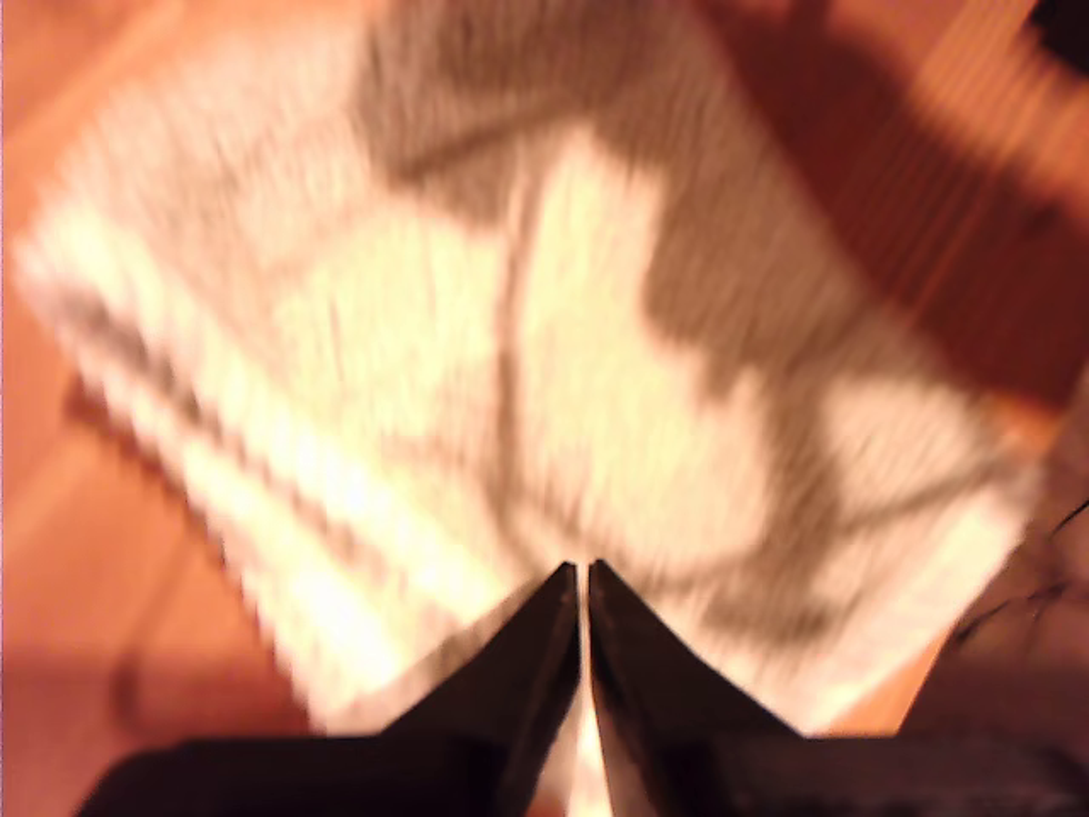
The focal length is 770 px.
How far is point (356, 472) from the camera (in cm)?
15.7
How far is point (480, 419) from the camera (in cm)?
16.4
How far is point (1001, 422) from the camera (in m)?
0.20
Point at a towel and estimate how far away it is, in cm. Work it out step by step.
Pixel: (467, 297)
Endpoints: (233, 572), (802, 185)
Apparent size = √((802 − 233)² + (572 − 185)²) = 688 px
Actual size ≈ 15.6 cm
Depth = focal length × actual size / apparent size = 770 × 15.6 / 688 = 17.5 cm
